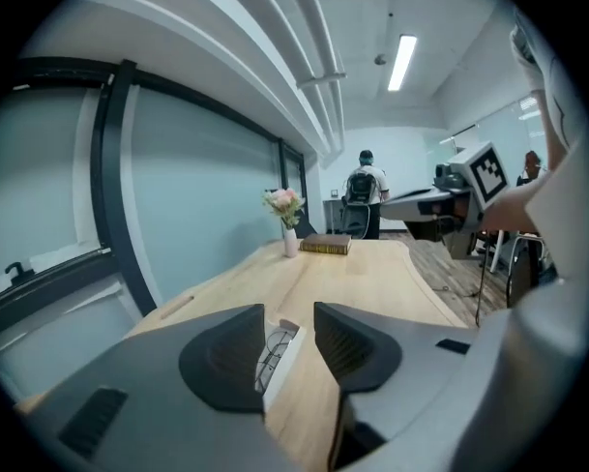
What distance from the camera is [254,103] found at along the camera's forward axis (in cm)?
87.2

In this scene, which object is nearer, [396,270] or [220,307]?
[220,307]

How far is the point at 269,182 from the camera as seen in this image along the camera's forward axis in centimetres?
156.1

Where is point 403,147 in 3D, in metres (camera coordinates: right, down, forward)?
(2.513, -2.025, 2.601)

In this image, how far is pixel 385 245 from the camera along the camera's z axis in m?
0.657

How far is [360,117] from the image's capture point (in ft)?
9.080

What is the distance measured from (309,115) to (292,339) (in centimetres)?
214.2

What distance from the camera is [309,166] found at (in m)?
2.447

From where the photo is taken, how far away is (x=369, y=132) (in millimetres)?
2796

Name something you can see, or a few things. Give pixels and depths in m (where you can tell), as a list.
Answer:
- case [285,342]: 0.232 m
- glasses [268,356]

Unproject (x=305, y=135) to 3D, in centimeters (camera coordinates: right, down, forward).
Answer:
(14.7, -131.5, 169.5)

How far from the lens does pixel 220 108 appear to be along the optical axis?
30.83 inches

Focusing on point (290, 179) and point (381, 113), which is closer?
point (290, 179)

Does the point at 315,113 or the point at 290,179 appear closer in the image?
the point at 315,113

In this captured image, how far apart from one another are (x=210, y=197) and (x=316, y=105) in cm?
145.2

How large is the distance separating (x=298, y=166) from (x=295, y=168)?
0.170 meters

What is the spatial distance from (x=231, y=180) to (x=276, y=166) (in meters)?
0.841

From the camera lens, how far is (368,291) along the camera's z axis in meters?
0.359
